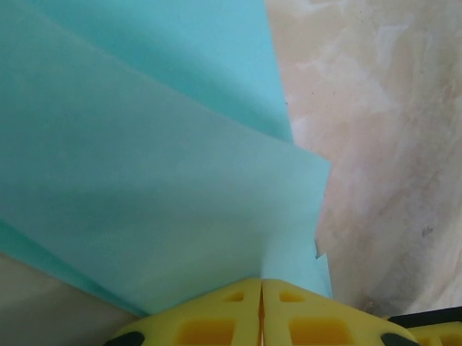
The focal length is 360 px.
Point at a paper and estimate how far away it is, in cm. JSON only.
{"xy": [170, 202], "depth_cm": 6.7}
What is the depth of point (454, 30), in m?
0.157
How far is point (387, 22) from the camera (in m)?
0.117
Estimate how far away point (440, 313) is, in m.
0.118
